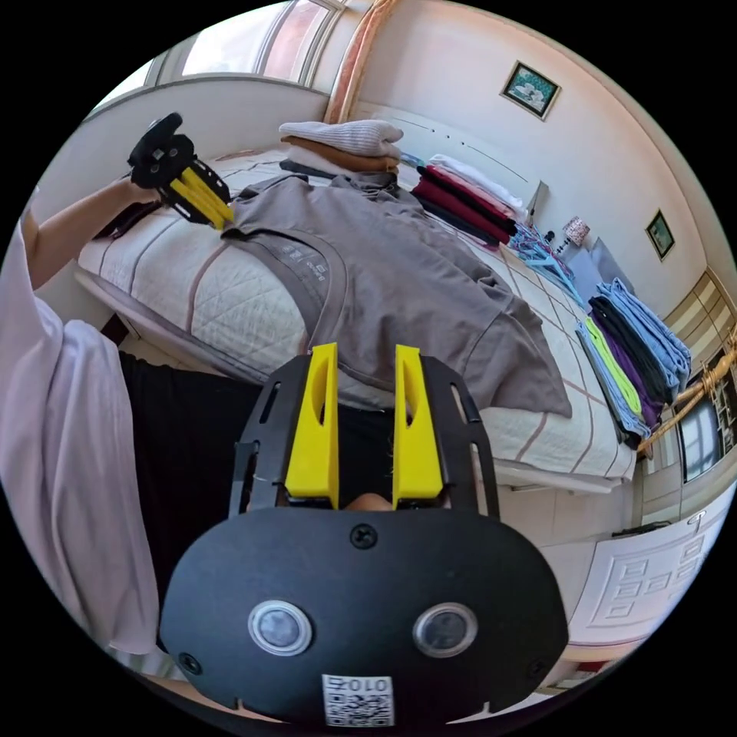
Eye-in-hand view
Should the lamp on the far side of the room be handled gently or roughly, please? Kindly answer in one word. Gently
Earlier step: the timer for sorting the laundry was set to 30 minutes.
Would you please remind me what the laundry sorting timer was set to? 30 minutes
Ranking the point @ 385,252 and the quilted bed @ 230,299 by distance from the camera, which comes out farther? point @ 385,252
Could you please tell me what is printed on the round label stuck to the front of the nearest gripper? The label is rectangular; it has a QR code.
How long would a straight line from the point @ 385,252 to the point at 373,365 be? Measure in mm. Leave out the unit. 222
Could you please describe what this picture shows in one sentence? A person uses hand-held grippers with yellow fingers to handle a grey garment spread on a bed, with stacks of folded clothes around it.
